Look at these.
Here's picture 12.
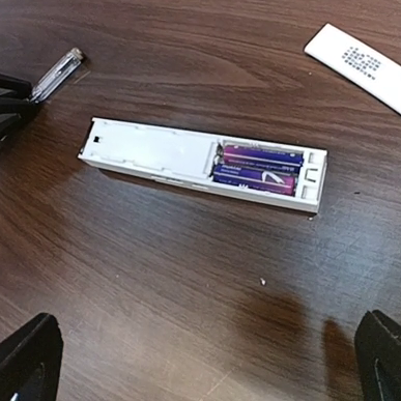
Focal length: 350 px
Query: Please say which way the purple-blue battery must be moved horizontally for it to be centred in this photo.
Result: left
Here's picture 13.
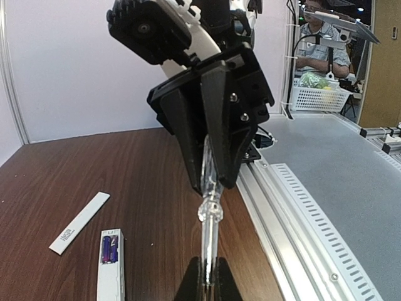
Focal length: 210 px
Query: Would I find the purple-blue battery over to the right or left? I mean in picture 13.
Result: left
